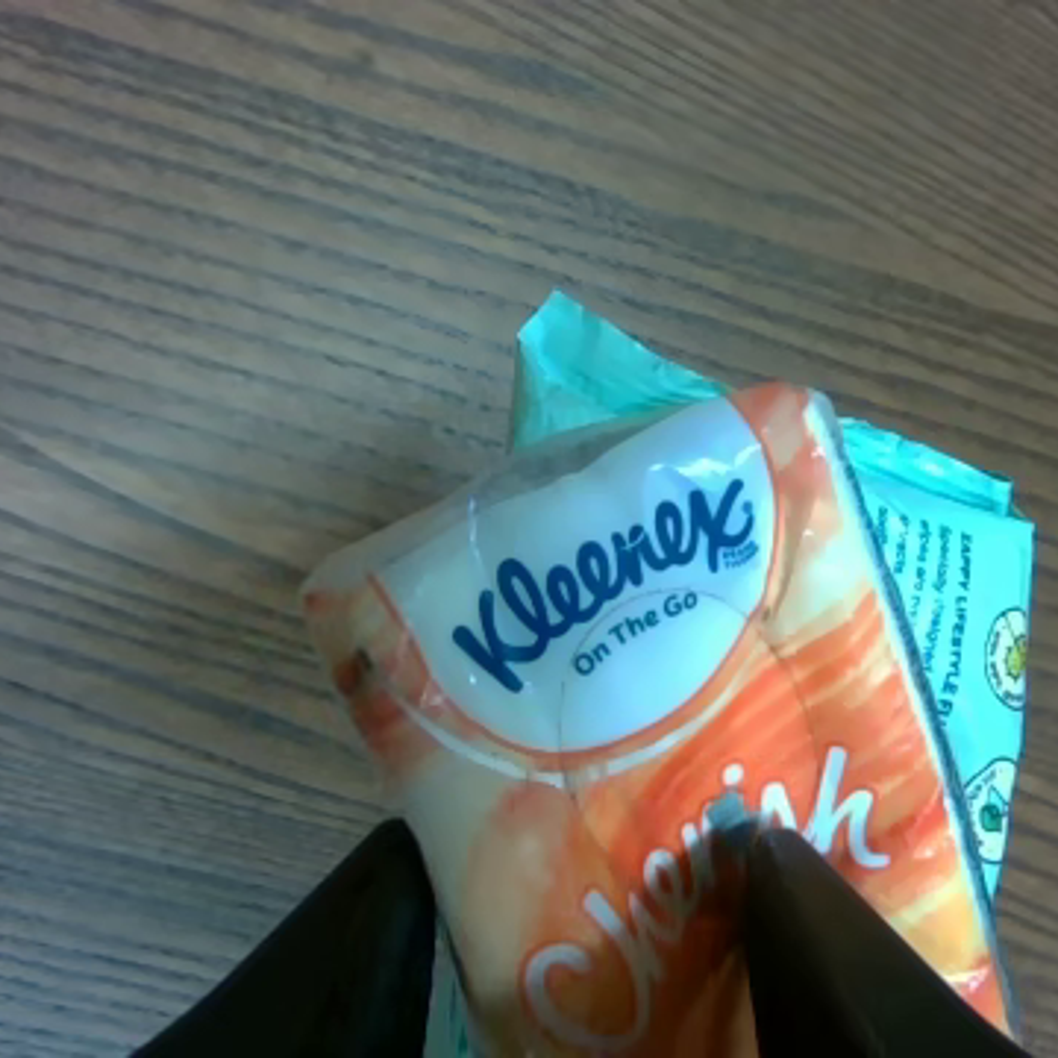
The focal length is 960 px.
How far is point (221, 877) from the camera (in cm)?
19.5
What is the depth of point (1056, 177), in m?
0.264
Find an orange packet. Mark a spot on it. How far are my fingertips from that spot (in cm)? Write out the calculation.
Where the fingertips would meet: pixel (597, 875), depth: about 9.5 cm
Orange packet: pixel (612, 636), depth: about 8.4 cm
Forward = object depth - fingertip depth = 8.4 - 9.5 = -1.1 cm
Right of the fingertips: about 0.1 cm
Down from the fingertips: about -2.5 cm
Total distance = sqrt(forward^2 + right^2 + down^2) = sqrt((-1.1)^2 + 0.1^2 + (-2.5)^2) = 2.7 cm
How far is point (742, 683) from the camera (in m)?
0.088
